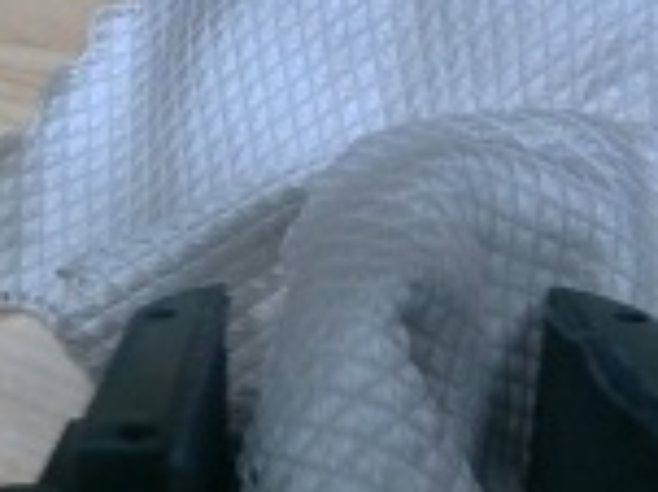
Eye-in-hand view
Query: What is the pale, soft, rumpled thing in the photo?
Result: A piece of cloth
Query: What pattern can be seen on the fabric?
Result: It has a crisscross grid of diamond shapes.
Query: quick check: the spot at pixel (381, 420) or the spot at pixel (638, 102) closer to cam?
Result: The spot at pixel (381, 420)
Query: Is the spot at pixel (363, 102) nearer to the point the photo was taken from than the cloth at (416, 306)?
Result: No
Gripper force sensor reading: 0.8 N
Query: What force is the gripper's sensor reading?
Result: 0.8 N
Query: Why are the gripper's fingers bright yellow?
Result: The gripper's fingers aren't yellow; they are black or very dark.
